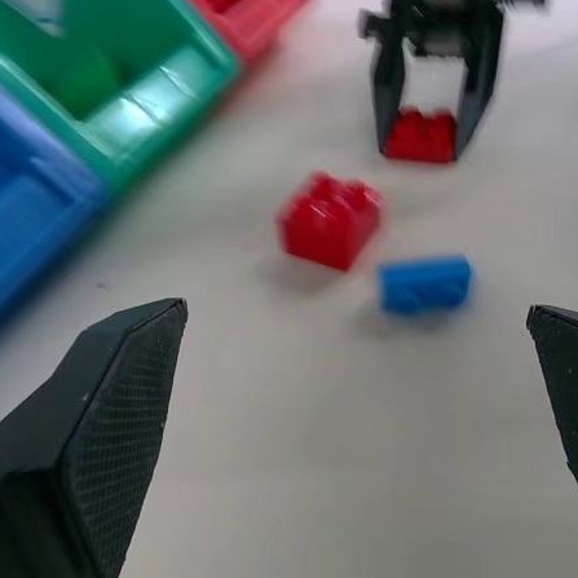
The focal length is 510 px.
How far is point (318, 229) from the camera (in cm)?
19.8
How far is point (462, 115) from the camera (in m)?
0.245
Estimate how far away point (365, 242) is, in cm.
21.1
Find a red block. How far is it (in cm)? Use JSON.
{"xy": [330, 220], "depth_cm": 19.7}
